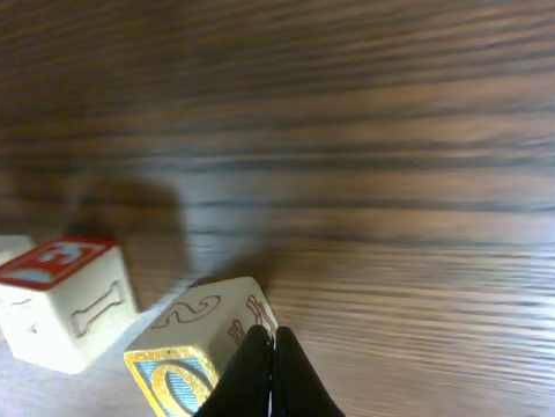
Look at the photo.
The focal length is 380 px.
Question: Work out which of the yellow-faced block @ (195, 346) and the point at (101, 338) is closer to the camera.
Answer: the yellow-faced block @ (195, 346)

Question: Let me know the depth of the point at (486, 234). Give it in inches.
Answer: 3.3in

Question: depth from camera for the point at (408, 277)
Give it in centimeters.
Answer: 9.5cm

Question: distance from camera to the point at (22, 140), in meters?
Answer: 0.125m

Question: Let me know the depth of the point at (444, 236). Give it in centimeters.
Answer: 8.8cm

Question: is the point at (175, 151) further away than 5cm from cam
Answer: yes

